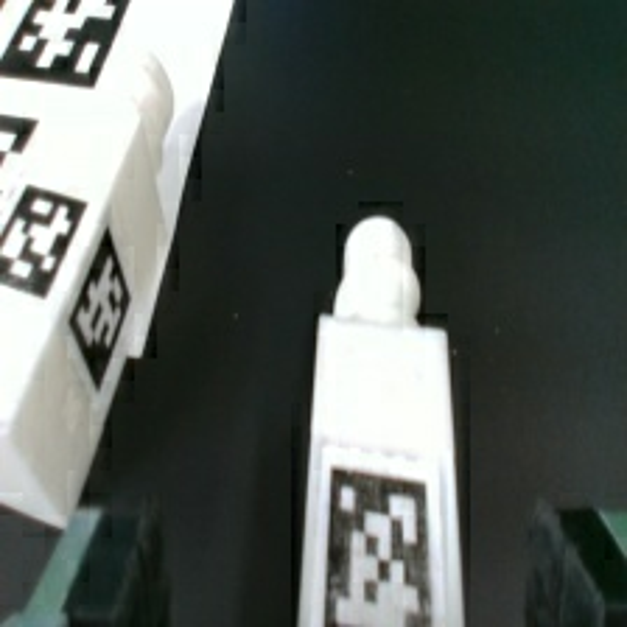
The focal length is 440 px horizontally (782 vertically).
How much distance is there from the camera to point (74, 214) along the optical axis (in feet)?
0.391

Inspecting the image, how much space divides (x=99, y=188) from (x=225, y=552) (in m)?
0.066

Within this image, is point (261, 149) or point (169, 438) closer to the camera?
point (169, 438)

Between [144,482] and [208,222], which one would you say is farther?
[208,222]

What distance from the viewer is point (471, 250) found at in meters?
0.155

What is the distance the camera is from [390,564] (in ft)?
0.274

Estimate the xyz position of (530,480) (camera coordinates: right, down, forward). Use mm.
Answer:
(59, 27, 123)

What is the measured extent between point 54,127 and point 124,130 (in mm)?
21

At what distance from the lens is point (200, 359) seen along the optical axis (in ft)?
0.454

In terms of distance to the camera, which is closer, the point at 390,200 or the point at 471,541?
the point at 471,541

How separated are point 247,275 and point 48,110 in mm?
66

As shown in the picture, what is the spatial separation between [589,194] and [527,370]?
0.058 meters

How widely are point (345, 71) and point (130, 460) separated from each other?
126mm

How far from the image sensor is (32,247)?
4.54 inches

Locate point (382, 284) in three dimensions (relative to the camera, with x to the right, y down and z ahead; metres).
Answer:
(0.017, -0.004, 0.114)

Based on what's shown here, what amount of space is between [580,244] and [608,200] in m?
0.020

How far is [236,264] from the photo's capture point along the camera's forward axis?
153 millimetres

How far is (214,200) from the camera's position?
0.540 feet

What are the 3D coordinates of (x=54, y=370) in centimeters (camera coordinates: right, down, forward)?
(-6.4, 0.9, 10.8)

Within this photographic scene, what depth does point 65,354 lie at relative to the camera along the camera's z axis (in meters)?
0.111

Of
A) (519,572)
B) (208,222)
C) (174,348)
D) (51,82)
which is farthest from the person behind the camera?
(51,82)

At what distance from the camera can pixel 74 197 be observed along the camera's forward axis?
0.399 feet

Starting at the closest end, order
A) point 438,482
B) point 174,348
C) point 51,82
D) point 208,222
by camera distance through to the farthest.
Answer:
1. point 438,482
2. point 174,348
3. point 208,222
4. point 51,82
